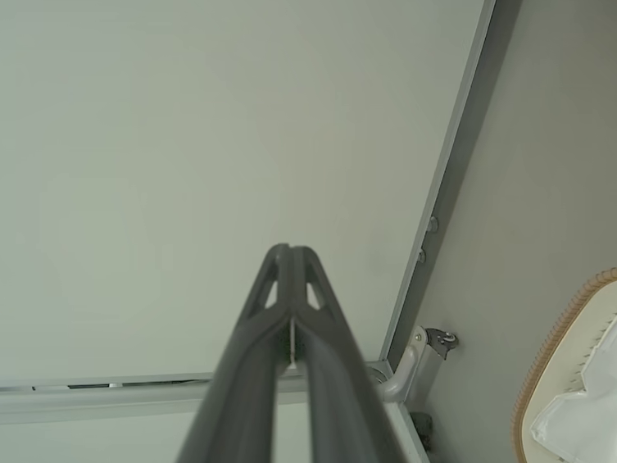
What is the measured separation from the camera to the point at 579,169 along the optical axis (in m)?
0.575

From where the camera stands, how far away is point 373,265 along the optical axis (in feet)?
2.907

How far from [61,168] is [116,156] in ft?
0.319

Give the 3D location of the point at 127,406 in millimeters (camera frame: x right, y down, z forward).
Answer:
(-382, 370, 825)

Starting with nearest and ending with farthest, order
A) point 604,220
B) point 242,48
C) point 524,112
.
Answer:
point 604,220 < point 242,48 < point 524,112

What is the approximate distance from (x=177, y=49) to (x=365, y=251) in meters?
0.524

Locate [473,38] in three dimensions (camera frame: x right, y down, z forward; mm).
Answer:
(267, -315, 663)

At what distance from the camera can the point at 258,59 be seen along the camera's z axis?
62.4 centimetres

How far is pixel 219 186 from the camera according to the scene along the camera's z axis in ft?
2.382

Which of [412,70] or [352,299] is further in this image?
[352,299]

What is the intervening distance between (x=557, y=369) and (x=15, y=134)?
0.817 metres

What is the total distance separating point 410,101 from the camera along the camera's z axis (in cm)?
70.3

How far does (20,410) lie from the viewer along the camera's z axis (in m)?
0.765

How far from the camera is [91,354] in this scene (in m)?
0.874

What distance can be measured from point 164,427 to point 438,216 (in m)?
0.734

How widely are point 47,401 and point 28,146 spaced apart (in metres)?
0.540

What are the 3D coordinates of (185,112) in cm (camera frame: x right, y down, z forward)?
(-20.3, -19.6, 64.5)

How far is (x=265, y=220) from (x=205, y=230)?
11.8cm

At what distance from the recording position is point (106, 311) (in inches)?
32.35

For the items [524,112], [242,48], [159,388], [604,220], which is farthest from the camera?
[159,388]

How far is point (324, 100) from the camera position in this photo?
67.6 centimetres

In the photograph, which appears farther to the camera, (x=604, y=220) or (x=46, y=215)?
(x=46, y=215)

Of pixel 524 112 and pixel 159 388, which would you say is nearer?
pixel 524 112
